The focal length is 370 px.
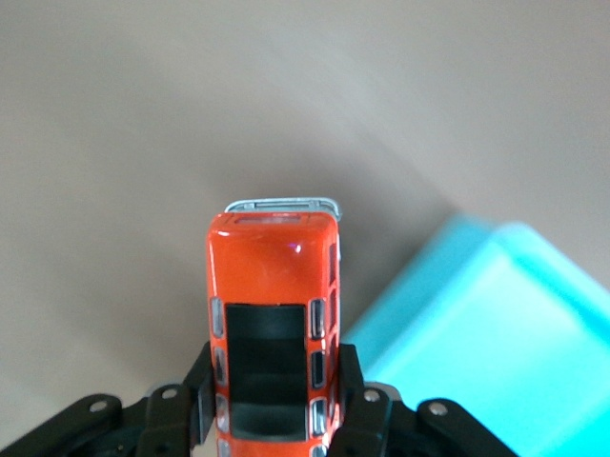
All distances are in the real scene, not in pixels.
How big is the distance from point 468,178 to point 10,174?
0.40m

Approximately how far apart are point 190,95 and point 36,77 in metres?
0.13

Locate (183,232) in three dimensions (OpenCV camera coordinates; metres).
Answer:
(-0.110, 0.002, 0.327)

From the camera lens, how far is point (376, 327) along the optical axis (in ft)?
0.95

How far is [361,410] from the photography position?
0.11m

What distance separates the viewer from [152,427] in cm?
9.9

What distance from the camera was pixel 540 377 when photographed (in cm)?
33.5

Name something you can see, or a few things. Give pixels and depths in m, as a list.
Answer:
- bus [274, 314]: 0.122 m

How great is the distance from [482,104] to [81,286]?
15.25 inches

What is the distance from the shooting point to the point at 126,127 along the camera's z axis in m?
0.31

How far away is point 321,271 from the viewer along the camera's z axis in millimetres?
120

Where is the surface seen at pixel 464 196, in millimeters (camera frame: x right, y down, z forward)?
(130, -28, 304)

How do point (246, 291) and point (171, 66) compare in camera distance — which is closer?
point (246, 291)

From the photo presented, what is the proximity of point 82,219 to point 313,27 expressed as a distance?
0.849 ft

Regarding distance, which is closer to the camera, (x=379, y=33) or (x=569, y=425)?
(x=379, y=33)

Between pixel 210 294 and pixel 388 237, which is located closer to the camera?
pixel 210 294

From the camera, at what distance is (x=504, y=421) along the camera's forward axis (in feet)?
1.14

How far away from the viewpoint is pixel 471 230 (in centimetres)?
28.5
